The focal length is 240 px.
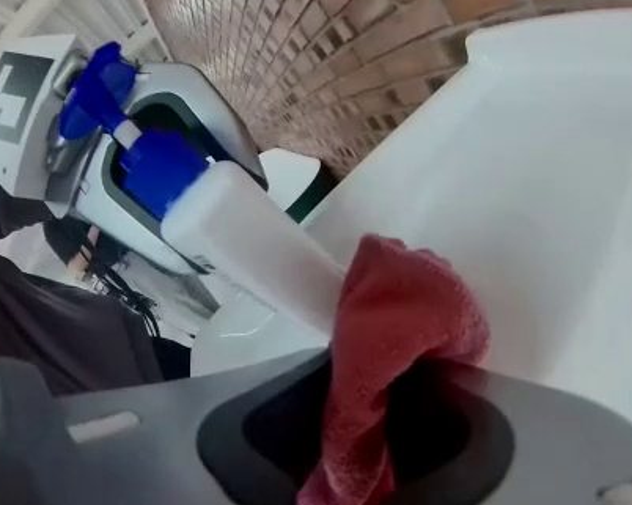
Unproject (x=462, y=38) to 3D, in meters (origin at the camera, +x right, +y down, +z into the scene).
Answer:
(0.199, -0.308, 0.221)

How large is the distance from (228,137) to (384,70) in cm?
47.2

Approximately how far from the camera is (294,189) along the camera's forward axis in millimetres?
1309

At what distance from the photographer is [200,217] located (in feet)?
0.235

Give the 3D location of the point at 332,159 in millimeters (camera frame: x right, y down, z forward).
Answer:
(76, -474, 1158)

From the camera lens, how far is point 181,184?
76 millimetres

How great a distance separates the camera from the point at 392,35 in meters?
0.311

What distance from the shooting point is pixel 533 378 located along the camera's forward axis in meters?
0.071

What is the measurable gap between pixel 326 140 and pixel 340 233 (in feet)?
3.072

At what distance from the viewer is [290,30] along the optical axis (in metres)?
0.506

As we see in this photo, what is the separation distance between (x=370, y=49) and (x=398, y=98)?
0.123 meters

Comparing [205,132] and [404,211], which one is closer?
[205,132]

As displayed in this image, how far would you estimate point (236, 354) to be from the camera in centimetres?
19.8

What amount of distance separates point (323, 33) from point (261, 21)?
30.1cm

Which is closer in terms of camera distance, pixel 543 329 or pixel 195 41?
pixel 543 329

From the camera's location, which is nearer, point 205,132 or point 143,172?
point 143,172

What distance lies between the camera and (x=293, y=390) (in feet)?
0.232

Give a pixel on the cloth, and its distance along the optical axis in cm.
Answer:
(393, 309), 8.0 cm
